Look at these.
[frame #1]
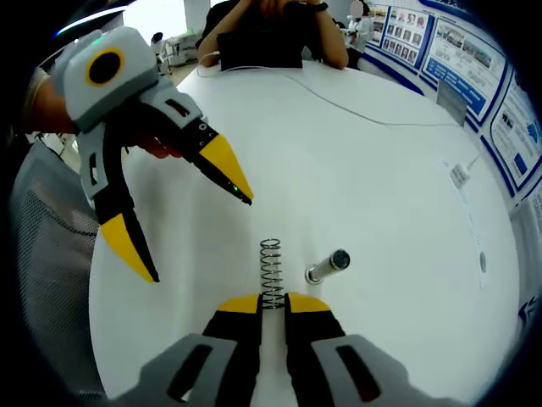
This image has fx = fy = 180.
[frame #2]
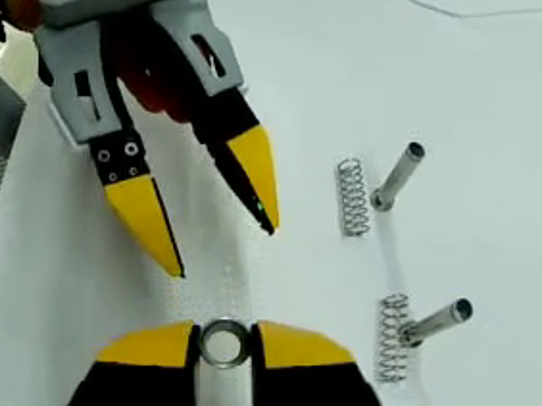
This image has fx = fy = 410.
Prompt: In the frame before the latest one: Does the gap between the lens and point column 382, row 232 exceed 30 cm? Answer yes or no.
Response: no

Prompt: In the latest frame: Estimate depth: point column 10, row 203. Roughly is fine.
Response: 23 cm

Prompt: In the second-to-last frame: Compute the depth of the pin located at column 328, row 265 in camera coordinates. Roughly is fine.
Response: 9 cm

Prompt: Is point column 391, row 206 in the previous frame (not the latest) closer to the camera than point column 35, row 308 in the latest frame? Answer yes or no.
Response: yes

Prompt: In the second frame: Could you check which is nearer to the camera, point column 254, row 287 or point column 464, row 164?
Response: point column 254, row 287

